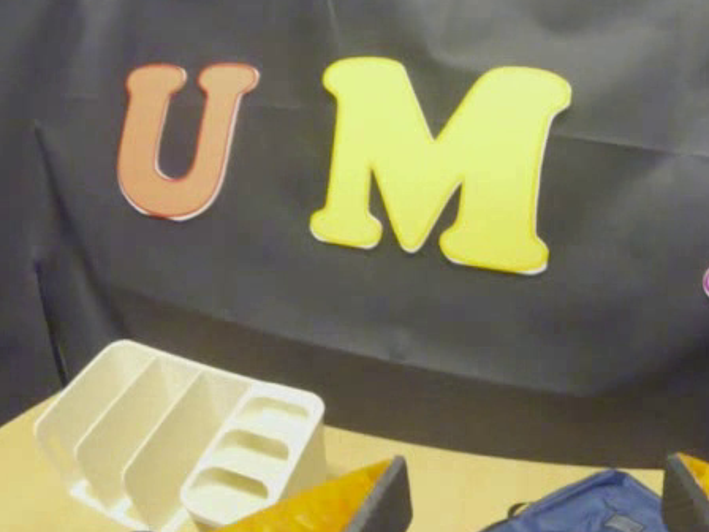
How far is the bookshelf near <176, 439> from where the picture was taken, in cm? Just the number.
63.0

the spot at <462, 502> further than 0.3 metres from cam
yep

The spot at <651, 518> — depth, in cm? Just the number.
46.0

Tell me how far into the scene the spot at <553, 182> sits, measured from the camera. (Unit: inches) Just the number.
24.5

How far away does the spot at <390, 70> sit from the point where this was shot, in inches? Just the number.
28.2

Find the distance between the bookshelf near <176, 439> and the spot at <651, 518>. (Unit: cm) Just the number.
60.2

